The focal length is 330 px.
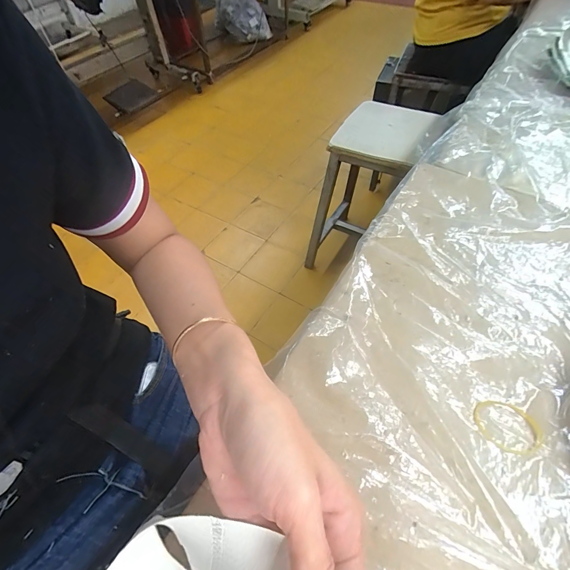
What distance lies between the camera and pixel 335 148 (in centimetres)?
88.9

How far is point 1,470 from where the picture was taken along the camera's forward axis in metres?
0.275

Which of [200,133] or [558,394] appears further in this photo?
[200,133]

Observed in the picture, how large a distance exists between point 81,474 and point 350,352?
0.272m

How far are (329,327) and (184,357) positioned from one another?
0.513 feet

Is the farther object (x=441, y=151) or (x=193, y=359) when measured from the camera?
(x=441, y=151)

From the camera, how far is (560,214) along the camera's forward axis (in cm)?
40.8

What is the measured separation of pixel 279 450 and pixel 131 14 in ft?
8.201

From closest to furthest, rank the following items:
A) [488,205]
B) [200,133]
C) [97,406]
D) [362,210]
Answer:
[97,406], [488,205], [362,210], [200,133]

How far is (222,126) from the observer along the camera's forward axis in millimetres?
1889

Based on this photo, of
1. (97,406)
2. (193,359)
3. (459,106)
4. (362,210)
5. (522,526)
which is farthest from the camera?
(362,210)

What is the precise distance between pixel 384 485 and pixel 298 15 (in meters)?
2.779

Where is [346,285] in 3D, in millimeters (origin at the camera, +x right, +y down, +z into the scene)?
(66, 0, 359)

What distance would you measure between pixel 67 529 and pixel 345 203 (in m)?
1.174

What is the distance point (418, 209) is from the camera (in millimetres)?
426

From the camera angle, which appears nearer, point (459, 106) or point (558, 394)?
point (558, 394)

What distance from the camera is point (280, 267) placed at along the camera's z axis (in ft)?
4.413

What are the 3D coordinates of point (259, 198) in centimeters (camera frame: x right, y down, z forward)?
(-11.6, -38.6, 149.5)

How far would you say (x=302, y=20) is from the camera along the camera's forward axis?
7.405 ft

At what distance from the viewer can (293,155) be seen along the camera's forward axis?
67.53 inches

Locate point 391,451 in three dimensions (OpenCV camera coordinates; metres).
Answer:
(0.083, 0.131, 0.262)

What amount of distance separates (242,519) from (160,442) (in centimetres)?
21.9

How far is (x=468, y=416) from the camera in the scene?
0.917 feet
